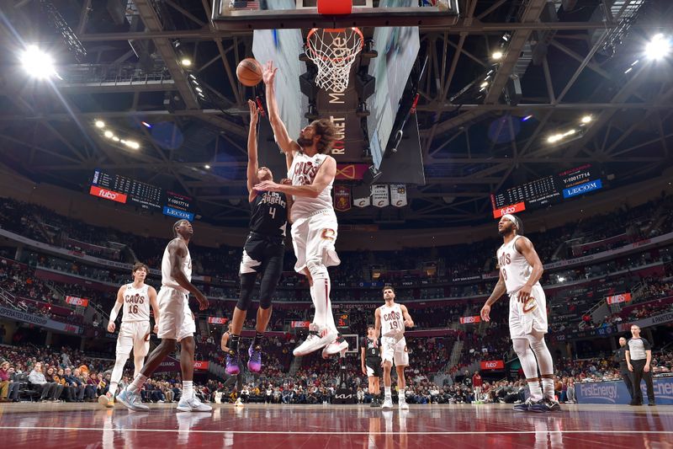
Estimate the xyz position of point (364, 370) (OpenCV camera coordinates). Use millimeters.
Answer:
(823, 4249, 13016)

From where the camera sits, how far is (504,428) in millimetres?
3047

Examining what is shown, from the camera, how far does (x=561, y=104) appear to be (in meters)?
16.8

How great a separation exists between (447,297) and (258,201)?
30.4 metres

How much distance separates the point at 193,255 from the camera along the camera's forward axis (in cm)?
3375

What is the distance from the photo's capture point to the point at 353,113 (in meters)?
12.1

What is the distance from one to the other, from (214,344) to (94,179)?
1332cm

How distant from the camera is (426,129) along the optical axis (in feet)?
63.6

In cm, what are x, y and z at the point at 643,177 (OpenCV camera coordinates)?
(1904, -292, 2761)

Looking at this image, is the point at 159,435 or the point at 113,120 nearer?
the point at 159,435

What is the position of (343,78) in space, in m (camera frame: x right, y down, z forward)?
(0.17, -3.40, 10.41)

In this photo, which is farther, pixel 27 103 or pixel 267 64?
pixel 27 103

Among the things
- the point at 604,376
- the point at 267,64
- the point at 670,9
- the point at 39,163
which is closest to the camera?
the point at 267,64

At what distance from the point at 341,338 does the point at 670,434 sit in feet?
8.31

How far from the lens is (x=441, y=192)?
27.8 meters

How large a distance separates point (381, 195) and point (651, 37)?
10.2 metres

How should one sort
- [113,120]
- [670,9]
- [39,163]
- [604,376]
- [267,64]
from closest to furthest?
[267,64] → [670,9] → [604,376] → [113,120] → [39,163]

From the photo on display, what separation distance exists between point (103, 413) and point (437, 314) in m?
30.3

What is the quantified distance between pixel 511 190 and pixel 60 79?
21039mm

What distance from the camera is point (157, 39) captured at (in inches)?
525

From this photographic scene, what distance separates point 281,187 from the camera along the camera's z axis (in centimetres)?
371

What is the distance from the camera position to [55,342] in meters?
26.4
